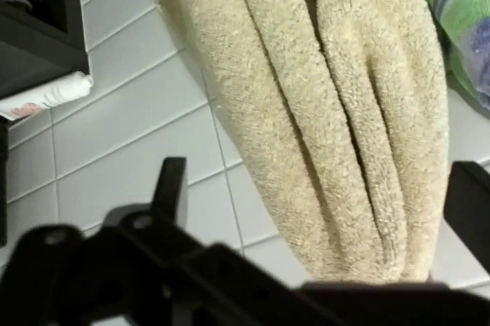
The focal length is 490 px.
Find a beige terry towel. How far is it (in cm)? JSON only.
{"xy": [375, 21], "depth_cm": 29.7}
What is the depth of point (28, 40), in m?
0.527
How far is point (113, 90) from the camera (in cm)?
54.8
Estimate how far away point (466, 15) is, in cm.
27.2
